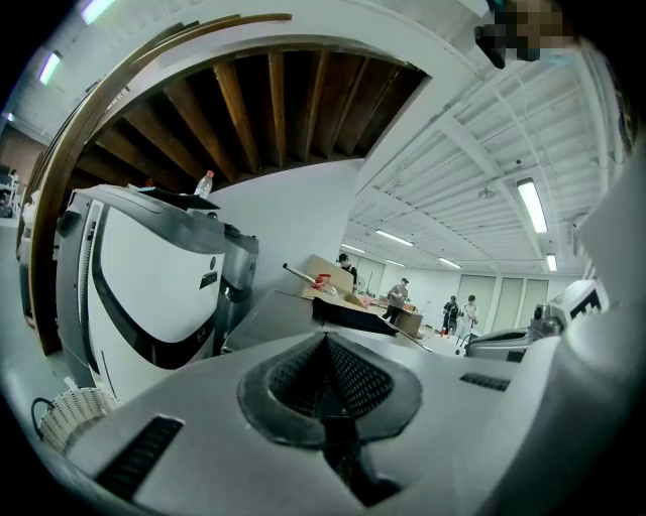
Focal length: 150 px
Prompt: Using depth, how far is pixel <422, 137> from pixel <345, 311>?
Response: roughly 1630 mm

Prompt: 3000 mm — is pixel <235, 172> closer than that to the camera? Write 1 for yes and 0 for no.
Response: 1

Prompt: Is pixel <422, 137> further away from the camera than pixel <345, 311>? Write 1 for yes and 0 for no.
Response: 1

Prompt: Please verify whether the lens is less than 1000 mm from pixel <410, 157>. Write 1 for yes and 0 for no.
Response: 0

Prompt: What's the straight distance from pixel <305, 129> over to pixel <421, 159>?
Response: roughly 1416 mm

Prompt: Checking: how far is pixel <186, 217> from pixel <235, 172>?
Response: roughly 1368 mm

